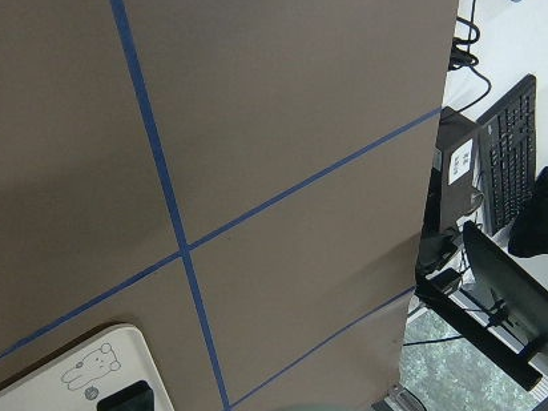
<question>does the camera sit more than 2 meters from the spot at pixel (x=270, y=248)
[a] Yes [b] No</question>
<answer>b</answer>
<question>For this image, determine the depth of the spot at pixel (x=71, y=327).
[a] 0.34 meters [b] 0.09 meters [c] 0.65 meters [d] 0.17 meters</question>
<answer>c</answer>
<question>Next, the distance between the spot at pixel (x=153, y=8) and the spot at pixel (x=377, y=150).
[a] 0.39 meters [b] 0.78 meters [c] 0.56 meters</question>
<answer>a</answer>
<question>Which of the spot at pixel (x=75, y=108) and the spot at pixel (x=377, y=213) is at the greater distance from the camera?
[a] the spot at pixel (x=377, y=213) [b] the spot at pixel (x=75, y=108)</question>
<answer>a</answer>
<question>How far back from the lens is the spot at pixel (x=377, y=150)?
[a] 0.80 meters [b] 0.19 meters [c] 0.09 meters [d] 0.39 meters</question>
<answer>a</answer>
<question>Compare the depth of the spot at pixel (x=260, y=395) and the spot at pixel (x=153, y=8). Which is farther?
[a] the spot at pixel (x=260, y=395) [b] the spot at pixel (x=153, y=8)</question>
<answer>a</answer>
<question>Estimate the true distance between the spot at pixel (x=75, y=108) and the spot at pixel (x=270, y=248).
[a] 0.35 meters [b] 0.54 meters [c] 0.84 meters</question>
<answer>a</answer>
